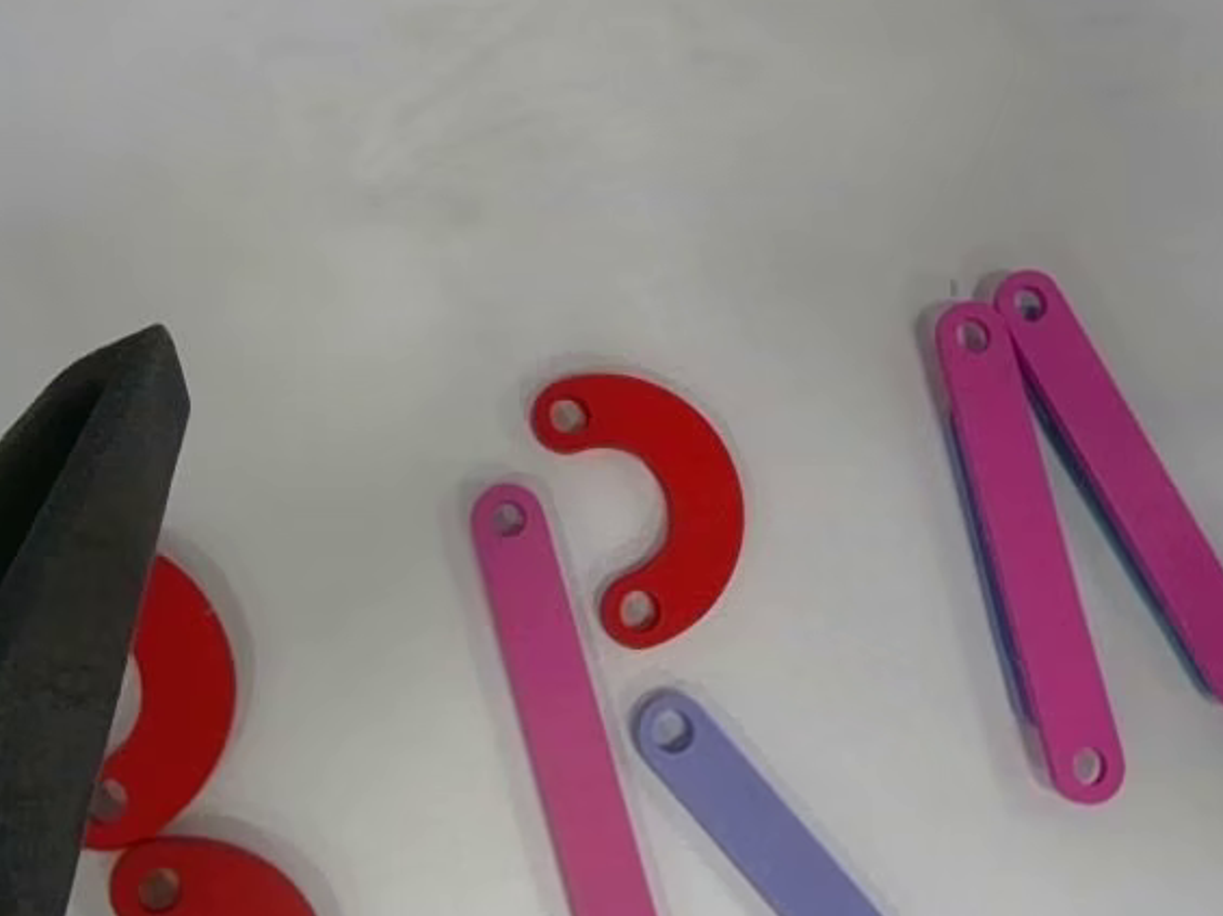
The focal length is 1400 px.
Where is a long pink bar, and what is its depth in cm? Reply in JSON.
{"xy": [992, 416], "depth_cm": 36.0}
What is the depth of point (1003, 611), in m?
0.356
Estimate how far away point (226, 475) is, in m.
0.328
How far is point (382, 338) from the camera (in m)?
0.343
